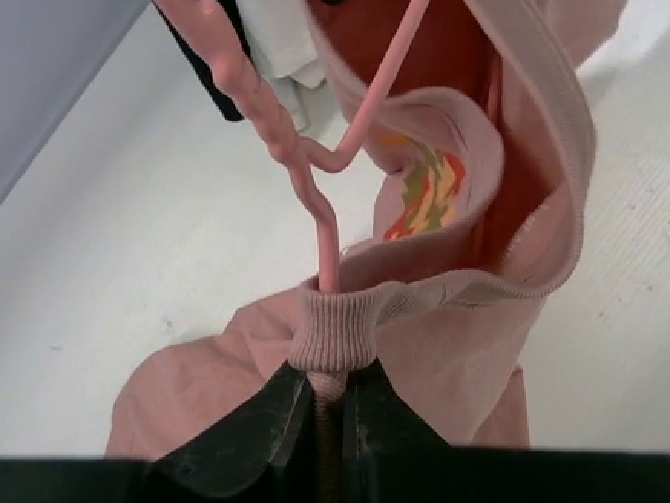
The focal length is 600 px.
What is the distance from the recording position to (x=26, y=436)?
556 millimetres

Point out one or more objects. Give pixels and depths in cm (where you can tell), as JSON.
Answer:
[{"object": "thin pale-pink hanger", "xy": [331, 216]}, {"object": "ribbed collar", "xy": [338, 322], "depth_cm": 12.2}]

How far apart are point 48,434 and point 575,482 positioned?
0.605m

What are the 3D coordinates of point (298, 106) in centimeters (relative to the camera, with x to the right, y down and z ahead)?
(-3.2, -12.6, 53.5)

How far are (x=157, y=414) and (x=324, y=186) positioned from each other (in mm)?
229

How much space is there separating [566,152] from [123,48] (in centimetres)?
60.7

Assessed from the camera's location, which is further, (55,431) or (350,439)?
(55,431)

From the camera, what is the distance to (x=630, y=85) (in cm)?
43.6

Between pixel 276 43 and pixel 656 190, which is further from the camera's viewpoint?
pixel 276 43

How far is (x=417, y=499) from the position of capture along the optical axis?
0.122 ft

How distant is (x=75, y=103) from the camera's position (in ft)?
2.184

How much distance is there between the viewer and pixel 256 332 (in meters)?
0.467

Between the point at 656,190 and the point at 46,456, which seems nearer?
the point at 656,190

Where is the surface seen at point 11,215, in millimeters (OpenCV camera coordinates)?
(-347, -38, 654)

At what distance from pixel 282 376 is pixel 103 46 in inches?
25.93

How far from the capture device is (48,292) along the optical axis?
1.968 ft

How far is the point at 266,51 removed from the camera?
462mm

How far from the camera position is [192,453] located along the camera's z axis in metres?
0.081
